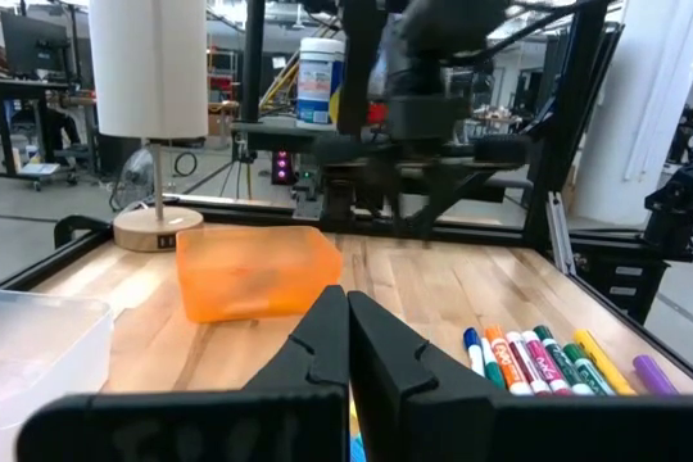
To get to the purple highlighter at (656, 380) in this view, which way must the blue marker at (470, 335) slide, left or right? Right
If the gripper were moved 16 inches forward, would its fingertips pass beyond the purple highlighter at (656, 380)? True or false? True
